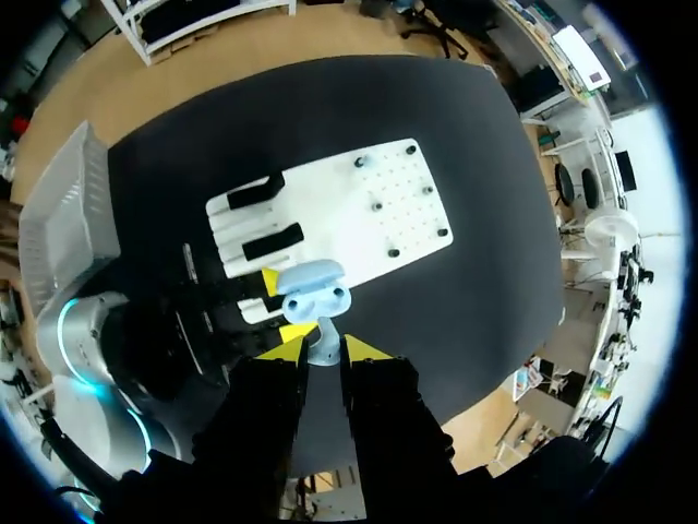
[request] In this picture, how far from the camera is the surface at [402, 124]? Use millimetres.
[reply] That's 293 millimetres.
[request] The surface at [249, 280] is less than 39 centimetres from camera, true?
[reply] yes
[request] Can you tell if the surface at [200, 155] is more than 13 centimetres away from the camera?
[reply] yes
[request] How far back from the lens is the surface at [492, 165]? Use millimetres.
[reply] Roughly 320 millimetres.
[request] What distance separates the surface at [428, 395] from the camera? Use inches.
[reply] Depth: 11.9 inches.
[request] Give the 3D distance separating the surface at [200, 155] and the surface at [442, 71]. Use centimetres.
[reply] approx 45.8 centimetres
